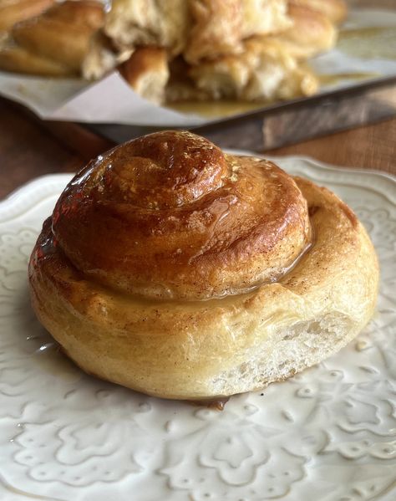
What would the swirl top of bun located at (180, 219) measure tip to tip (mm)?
Approx. 71 mm
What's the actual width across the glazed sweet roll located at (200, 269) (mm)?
Approx. 95 mm
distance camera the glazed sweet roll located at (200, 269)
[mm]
Approx. 272 mm
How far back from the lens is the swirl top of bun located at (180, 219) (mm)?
Approx. 276 mm
